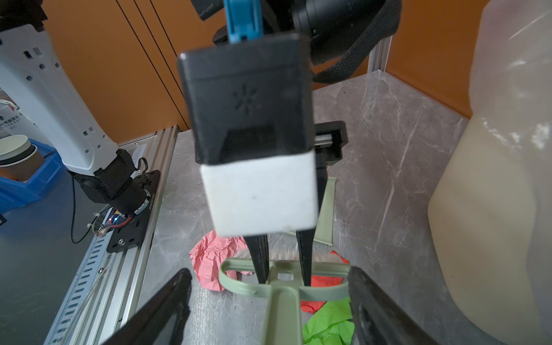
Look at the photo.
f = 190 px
<question>So how far away from us is the surface at 55,168 in this picture, in centimetres?</question>
<answer>Approximately 59.3 cm</answer>
<question>Is the surface at 318,297 at a shallower depth than the surface at 438,225?</question>
<answer>Yep</answer>
<question>What depth would a depth sensor at the camera report for the surface at 359,172, in centimetres?</question>
<answer>Approximately 39.1 cm</answer>
<question>Estimate the camera's range to the surface at 138,88. (in centimetres)</question>
<answer>Approximately 59.2 cm</answer>
